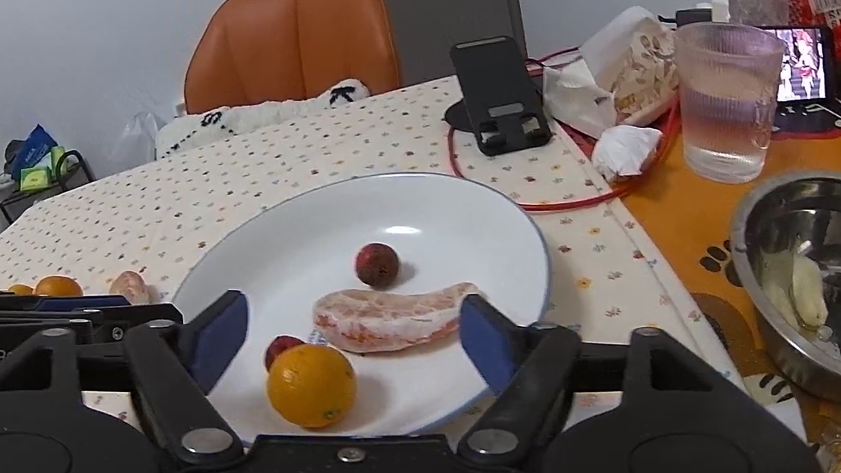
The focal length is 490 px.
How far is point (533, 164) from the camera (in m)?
0.363
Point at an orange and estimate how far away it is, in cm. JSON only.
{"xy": [309, 379], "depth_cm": 19.3}
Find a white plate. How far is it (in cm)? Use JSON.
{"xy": [451, 228], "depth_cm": 29.1}
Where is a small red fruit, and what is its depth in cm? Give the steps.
Location: (375, 261)
Edge pixels: (354, 265), (399, 265)
Apparent size = 399 - 354 = 45 px
Physical size ≈ 2.6 cm
Distance = focal length · physical size / apparent size = 490 · 2.6 / 45 = 28.3 cm
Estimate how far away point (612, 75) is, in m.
0.338
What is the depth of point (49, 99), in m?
1.775
